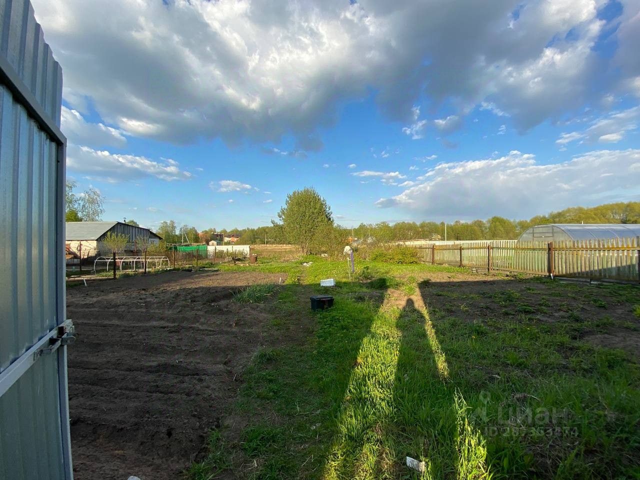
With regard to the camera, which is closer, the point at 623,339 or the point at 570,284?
the point at 623,339

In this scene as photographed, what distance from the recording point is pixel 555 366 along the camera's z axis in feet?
10.4

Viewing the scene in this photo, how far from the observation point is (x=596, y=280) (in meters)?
9.92

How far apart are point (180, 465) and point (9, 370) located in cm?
161

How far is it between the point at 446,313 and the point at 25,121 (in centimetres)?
640

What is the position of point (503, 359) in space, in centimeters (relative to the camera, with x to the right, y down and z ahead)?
(215, 140, 339)

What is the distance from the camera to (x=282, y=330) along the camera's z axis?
5402mm

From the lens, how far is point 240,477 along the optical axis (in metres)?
2.02

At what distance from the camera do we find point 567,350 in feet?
12.0

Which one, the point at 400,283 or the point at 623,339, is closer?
the point at 623,339

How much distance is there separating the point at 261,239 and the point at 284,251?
107ft

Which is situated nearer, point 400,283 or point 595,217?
point 400,283

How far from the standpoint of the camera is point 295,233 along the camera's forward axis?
3125 centimetres

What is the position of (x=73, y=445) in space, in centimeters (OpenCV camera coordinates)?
(-195, 163, 229)

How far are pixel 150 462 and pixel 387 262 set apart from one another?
1855 centimetres

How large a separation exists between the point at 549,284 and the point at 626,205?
37.7m

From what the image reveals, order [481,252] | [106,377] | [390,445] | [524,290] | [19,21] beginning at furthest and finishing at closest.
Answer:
[481,252] > [524,290] > [106,377] > [390,445] > [19,21]

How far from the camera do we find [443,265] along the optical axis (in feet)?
58.5

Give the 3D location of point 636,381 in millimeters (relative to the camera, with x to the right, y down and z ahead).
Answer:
(2951, 1323, 2697)

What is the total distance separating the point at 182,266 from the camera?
2019cm

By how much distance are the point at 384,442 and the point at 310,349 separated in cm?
229

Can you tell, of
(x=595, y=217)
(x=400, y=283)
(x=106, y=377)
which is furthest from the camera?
(x=595, y=217)

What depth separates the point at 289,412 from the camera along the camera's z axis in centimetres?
277
